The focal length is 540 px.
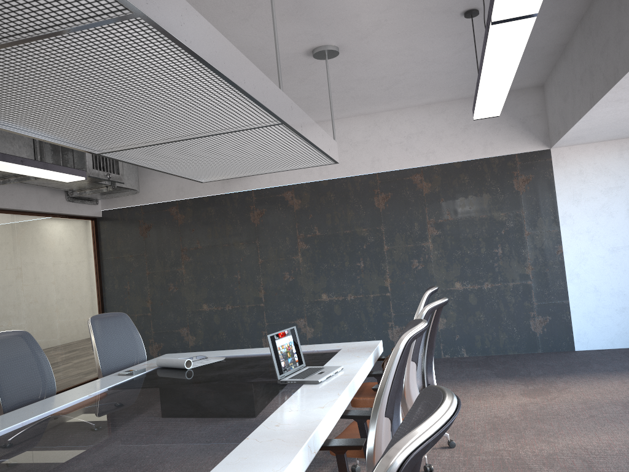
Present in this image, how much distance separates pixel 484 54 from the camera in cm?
305

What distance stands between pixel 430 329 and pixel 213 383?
1.34m

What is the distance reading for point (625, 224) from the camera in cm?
665

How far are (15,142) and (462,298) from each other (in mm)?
5518

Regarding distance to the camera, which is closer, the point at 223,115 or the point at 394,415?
the point at 394,415

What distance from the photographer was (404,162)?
7.32m

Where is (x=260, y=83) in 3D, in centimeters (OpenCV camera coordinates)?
(-29, -83, 295)

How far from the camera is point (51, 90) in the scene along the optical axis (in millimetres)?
2480

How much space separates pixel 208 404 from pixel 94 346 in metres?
1.94

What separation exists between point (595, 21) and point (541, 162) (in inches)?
103

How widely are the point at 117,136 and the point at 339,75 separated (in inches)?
119

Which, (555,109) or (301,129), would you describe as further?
(555,109)

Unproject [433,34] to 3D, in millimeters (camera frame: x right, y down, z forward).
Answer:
(1076, -1817, 4905)

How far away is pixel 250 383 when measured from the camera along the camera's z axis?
10.5 feet

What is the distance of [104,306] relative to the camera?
837 cm

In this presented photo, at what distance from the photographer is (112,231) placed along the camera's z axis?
8371mm

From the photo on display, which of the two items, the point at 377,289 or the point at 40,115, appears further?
the point at 377,289

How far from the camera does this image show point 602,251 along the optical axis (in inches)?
264

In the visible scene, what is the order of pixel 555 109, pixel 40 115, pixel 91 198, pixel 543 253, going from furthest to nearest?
pixel 91 198 > pixel 543 253 > pixel 555 109 > pixel 40 115

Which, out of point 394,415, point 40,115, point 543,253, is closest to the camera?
point 394,415

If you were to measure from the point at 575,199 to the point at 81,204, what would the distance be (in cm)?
677

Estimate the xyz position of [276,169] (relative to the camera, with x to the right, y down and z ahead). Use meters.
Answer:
(-0.36, -0.62, 5.08)

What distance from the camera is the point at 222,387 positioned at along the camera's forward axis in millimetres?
3171
